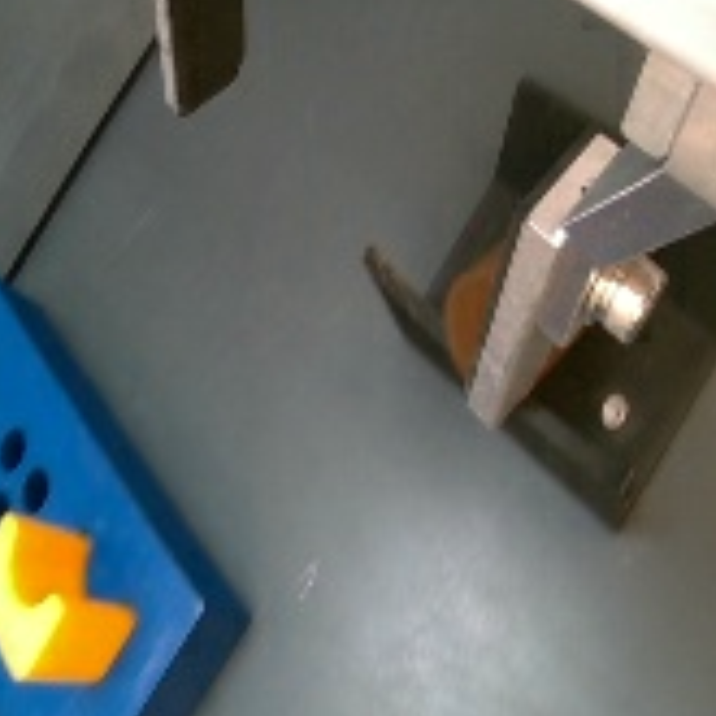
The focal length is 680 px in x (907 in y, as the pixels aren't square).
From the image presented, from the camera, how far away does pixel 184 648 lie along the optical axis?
297 mm

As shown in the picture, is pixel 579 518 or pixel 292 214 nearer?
pixel 579 518

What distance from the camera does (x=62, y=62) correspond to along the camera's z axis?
1.430 ft

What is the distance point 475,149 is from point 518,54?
47mm

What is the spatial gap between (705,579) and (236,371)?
23.5 centimetres

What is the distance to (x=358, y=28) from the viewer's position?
1.350ft

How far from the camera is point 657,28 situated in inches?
2.78

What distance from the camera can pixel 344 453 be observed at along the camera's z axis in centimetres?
34.8

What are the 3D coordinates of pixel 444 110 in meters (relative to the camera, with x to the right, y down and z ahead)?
(0.047, -0.102, 0.379)

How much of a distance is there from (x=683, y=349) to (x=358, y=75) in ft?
0.688

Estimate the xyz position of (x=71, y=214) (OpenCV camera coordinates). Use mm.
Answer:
(-197, -74, 449)

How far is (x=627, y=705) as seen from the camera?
0.936ft

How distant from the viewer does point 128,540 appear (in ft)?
1.036

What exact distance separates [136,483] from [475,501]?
0.168 meters

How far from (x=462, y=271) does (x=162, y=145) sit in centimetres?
21.5

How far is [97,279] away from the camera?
427 millimetres

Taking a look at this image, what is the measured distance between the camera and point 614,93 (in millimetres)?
352

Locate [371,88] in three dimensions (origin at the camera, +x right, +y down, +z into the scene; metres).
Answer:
(0.007, -0.118, 0.398)

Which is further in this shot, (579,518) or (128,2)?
(128,2)

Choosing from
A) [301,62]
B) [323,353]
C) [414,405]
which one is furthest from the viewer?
[301,62]

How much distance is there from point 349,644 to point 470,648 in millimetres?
56

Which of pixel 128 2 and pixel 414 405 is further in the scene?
pixel 128 2

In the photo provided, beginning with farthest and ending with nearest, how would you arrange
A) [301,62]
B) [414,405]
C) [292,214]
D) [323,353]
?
[301,62] > [292,214] > [323,353] > [414,405]
